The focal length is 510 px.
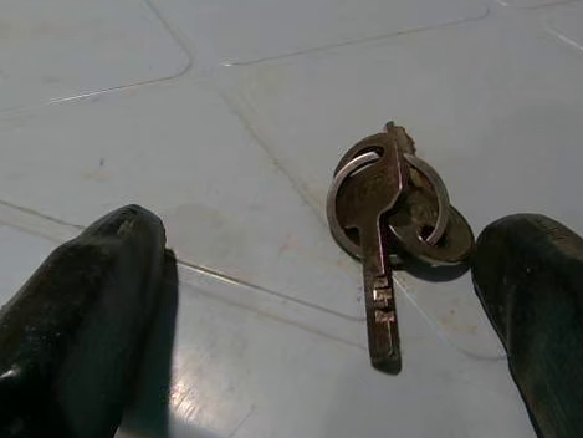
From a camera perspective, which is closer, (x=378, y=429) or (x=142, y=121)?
(x=378, y=429)

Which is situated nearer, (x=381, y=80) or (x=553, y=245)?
(x=553, y=245)

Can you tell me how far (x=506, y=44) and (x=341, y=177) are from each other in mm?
94

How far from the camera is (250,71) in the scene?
0.149 metres

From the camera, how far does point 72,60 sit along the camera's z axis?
15.0 centimetres

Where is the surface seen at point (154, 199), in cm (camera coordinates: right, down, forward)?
(-3.2, -0.5, 11.6)

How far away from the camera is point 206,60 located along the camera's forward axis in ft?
0.499

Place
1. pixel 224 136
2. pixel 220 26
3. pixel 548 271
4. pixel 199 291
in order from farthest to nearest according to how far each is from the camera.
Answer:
pixel 220 26 → pixel 224 136 → pixel 199 291 → pixel 548 271

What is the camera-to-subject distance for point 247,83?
0.145 m

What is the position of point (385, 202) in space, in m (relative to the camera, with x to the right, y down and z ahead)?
(0.020, -0.004, 0.105)

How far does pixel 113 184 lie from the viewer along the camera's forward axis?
0.118m

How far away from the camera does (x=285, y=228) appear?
0.371 ft

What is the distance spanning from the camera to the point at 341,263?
108 millimetres

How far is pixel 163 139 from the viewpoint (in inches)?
5.05

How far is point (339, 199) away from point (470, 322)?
37mm

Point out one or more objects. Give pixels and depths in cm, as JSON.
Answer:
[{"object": "keys", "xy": [390, 219], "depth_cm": 10.5}]

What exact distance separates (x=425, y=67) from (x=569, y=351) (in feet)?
0.347
